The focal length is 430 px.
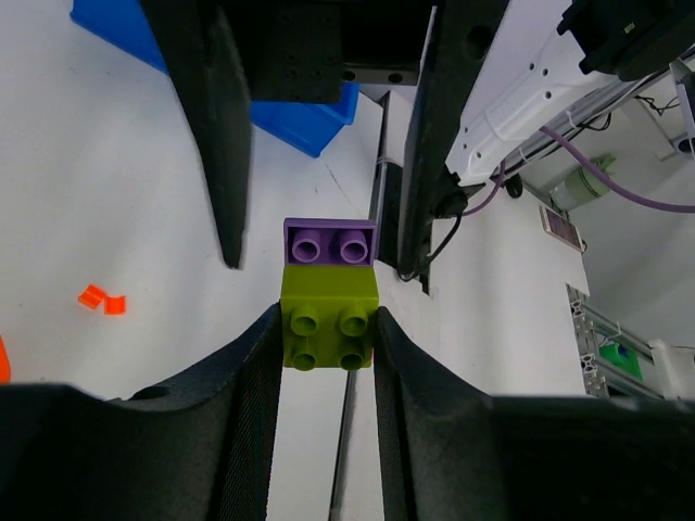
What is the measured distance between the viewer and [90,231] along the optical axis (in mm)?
398

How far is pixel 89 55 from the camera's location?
474 mm

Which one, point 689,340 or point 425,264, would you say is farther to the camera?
point 689,340

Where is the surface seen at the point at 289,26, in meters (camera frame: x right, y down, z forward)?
(-0.020, -0.083, 0.148)

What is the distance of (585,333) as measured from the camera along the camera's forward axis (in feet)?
2.79

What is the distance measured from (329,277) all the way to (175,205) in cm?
37.2

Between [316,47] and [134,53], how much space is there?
0.46m

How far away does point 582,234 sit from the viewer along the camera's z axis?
126.7 centimetres

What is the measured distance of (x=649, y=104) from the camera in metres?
0.76

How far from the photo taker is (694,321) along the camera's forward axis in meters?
1.33

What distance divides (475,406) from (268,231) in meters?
0.49

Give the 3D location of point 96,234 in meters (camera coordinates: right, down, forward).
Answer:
(-0.237, -0.027, 0.399)

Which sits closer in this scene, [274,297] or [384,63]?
[384,63]

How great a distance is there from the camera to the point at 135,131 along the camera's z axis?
0.47 meters

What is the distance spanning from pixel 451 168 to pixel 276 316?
46.3 centimetres

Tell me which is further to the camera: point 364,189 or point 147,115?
point 364,189

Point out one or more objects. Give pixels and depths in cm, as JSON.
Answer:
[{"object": "lime-green brick", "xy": [329, 317], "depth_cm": 13.7}]

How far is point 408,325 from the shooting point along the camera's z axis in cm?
58.6
